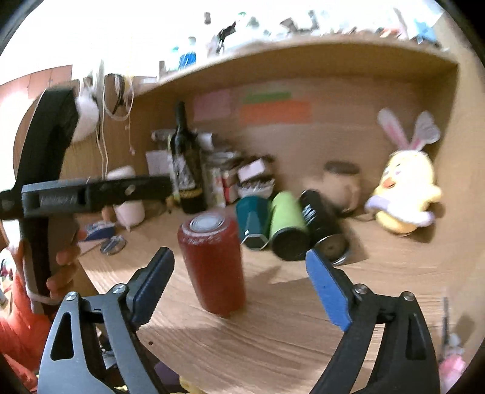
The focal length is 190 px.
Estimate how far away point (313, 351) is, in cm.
14.2
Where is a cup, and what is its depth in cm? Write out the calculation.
Position in the image: (253, 209)
Edge pixels: (253, 195), (253, 250)
Size in pixels = 250 - 195 = 55 px
True size ~ 10.2 cm
Depth = focal length * true size / size in pixels = 190 * 10.2 / 55 = 35.2 cm
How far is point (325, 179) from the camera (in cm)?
40.8
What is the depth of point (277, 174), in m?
0.536
